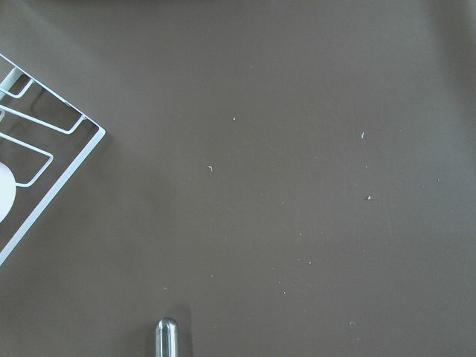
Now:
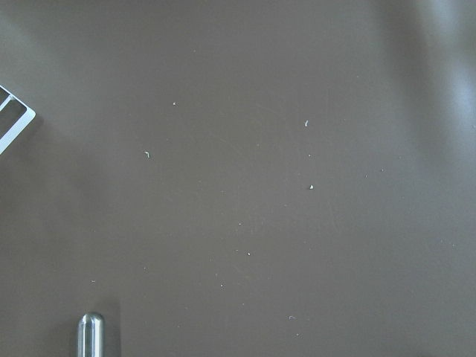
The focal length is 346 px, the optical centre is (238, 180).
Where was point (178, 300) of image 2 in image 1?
[244, 306]
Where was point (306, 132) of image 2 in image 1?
[362, 144]
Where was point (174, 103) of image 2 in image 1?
[234, 118]
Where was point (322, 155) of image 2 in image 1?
[379, 167]
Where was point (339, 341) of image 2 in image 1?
[399, 346]
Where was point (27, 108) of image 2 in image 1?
[99, 128]
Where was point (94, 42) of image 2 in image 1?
[156, 61]
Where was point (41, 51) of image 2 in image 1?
[107, 71]
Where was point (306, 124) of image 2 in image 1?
[362, 136]
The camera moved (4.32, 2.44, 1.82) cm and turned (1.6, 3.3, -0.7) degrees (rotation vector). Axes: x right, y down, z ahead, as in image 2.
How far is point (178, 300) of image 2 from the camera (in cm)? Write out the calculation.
Same point in image 1: (244, 306)
Lens distortion: small
Without the rotation = (244, 306) rotated by (-1.6, -3.3, 0.7) degrees = (222, 317)
Shift in x = 222 - 178 = 44 px
Pixels from centre = 222 - 238 = -16 px
Depth = (focal length * move right - pixels from centre * move ahead) / shift = (346 * 4.32 - (-16) * 1.82) / 44 = (1494.72 - (-29.12)) / 44 = 1523.84 / 44 = 34.6 cm
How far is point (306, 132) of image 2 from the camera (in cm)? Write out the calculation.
Same point in image 1: (362, 144)
Lens distortion: small
Without the rotation = (362, 144) rotated by (-1.6, -3.3, 0.7) degrees = (340, 156)
Shift in x = 340 - 306 = 34 px
Pixels from centre = 340 - 238 = 102 px
Depth = (focal length * move right - pixels from centre * move ahead) / shift = (346 * 4.32 - 102 * 1.82) / 34 = (1494.72 - 185.64) / 34 = 1309.08 / 34 = 38.5 cm
